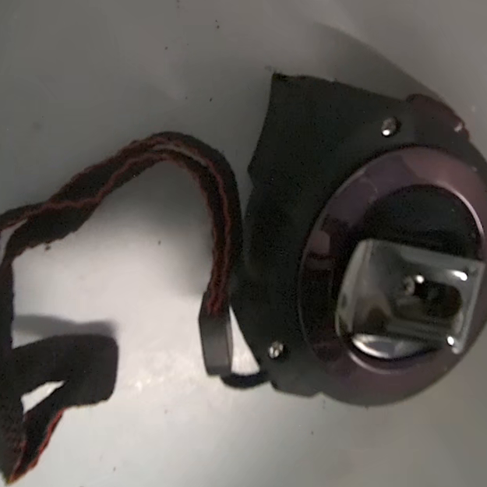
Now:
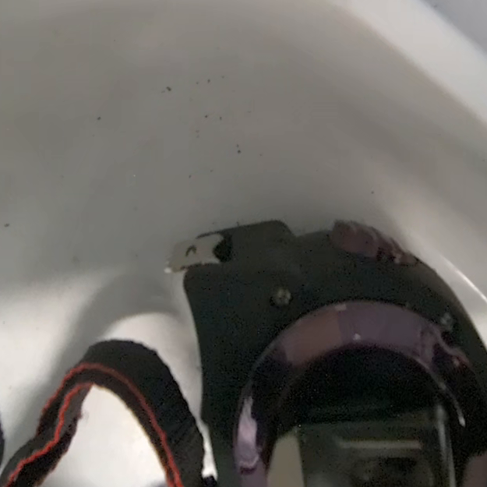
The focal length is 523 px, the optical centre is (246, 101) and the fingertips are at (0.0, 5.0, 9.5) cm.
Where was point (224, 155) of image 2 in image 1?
[198, 31]
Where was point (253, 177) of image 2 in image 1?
[230, 52]
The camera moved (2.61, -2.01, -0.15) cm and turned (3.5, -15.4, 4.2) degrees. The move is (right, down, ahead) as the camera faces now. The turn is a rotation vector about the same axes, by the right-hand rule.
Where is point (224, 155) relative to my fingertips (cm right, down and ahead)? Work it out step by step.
In image 1: (198, 31)
Lens distortion: small
With the camera's turn undone = (198, 31) rotated by (-3.5, 15.4, -4.2) degrees = (336, 61)
Parallax in x = 336 - 224 = 112 px
Pixels from centre = 336 - 246 = 90 px
Depth = (focal length * move right - pixels from centre * move ahead) / parallax = (523 * 2.61 - 90 * (-0.15)) / 112 = (1365.03 - (-13.5)) / 112 = 1378.53 / 112 = 12.3 cm
Right of the camera = (x - centre x) * depth / focal length = (224 - 246) * 12.3 / 523 = -0.5 cm
Down from the camera = (y - centre y) * depth / focal length = (155 - 101) * 12.3 / 523 = 1.3 cm
Offset = (right, down, depth) - fingertips = (-0.5, 1.3, 12.3) - (0.0, 5.0, 9.5) = (-0.5, -3.7, 2.8) cm
If I closed now, would that point be between the fingertips? no
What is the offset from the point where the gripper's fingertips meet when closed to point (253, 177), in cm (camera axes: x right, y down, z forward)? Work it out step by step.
In image 1: (230, 52)
Lens distortion: small
With the camera's turn undone = (230, 52) rotated by (-3.5, 15.4, -4.2) degrees = (370, 79)
Parallax in x = 370 - 253 = 117 px
Pixels from centre = 370 - 246 = 124 px
Depth = (focal length * move right - pixels from centre * move ahead) / parallax = (523 * 2.61 - 124 * (-0.15)) / 117 = (1365.03 - (-18.6)) / 117 = 1383.63 / 117 = 11.8 cm
Right of the camera = (x - centre x) * depth / focal length = (253 - 246) * 11.8 / 523 = 0.2 cm
Down from the camera = (y - centre y) * depth / focal length = (177 - 101) * 11.8 / 523 = 1.7 cm
Offset = (right, down, depth) - fingertips = (0.2, 1.7, 11.8) - (0.0, 5.0, 9.5) = (0.2, -3.3, 2.3) cm
If I closed now, would that point be between the fingertips? no
